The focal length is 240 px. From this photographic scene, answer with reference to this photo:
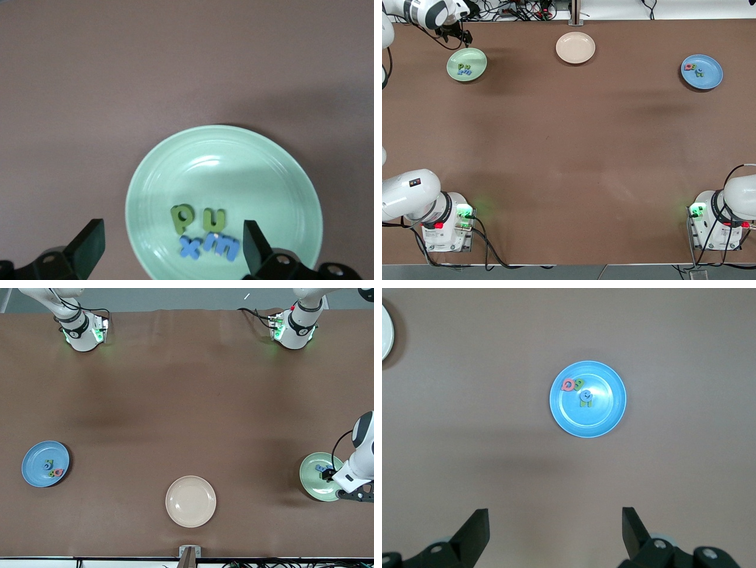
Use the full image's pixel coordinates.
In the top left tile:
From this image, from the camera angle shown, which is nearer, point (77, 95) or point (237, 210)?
point (237, 210)

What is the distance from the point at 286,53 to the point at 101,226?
22.6 cm

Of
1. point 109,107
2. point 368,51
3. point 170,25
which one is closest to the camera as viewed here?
point 368,51

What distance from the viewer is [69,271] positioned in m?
0.090

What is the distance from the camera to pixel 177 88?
264 millimetres

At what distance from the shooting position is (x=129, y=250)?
294 millimetres

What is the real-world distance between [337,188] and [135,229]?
218 mm

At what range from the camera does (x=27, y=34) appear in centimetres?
30.7

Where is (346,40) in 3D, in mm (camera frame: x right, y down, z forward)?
(151, -94, 222)

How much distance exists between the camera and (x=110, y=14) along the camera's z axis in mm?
278

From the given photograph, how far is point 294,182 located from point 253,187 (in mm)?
40

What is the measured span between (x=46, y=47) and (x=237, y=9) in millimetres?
240

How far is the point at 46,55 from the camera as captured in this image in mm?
302

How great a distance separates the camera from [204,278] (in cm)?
26.4

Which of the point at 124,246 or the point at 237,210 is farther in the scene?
the point at 124,246

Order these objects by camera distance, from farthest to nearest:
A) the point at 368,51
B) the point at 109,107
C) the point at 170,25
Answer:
the point at 109,107, the point at 170,25, the point at 368,51

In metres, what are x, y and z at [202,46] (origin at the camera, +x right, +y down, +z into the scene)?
(0.017, -0.101, 0.254)

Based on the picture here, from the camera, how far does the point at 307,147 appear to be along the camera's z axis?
23.7 centimetres

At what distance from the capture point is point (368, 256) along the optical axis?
0.231 meters

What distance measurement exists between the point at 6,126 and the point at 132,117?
19.2 cm

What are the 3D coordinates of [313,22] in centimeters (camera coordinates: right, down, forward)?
(12.2, -11.4, 22.7)

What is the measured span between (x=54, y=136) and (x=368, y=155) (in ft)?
1.175
